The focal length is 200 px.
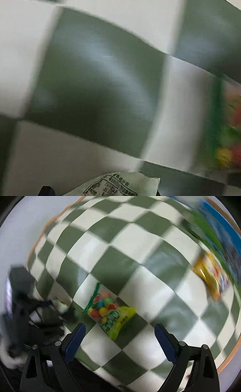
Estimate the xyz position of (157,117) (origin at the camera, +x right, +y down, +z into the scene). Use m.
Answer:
(0.020, 0.010, 0.108)

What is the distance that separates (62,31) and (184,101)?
0.08 m

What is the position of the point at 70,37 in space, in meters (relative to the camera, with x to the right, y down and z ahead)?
(-0.026, -0.033, 0.103)

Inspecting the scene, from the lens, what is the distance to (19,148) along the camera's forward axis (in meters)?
0.09

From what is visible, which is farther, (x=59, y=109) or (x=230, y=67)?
(x=230, y=67)

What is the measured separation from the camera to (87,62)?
102mm

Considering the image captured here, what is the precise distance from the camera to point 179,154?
106mm

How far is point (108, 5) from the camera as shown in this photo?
11.1 centimetres

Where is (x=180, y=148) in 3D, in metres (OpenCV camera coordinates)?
(0.034, 0.027, 0.107)

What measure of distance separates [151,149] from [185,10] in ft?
0.31

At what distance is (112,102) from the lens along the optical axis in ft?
0.34

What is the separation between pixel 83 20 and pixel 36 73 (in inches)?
1.54

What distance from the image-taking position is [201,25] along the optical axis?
12.4 centimetres

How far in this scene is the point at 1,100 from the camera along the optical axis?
90mm

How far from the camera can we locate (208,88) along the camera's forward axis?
0.12 metres

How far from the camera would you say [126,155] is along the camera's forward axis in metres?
0.10

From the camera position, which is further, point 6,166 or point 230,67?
point 230,67

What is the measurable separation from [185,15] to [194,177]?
10.2 centimetres

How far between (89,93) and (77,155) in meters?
0.03

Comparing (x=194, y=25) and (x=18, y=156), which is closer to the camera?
(x=18, y=156)

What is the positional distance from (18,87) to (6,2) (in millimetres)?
57
